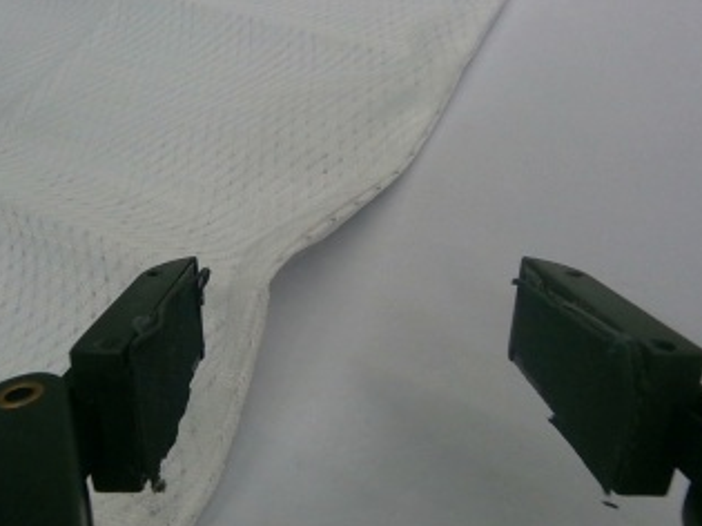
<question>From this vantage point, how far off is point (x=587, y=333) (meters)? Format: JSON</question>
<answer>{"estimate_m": 0.079}</answer>
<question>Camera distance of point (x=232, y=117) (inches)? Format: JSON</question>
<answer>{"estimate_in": 8.4}</answer>
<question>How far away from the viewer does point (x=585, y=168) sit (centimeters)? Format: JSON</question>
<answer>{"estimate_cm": 19.4}</answer>
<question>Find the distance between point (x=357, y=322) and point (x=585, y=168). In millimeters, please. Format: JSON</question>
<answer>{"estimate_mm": 109}</answer>
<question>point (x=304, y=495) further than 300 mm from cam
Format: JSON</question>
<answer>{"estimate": false}</answer>
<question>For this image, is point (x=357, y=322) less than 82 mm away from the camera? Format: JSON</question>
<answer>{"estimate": false}</answer>
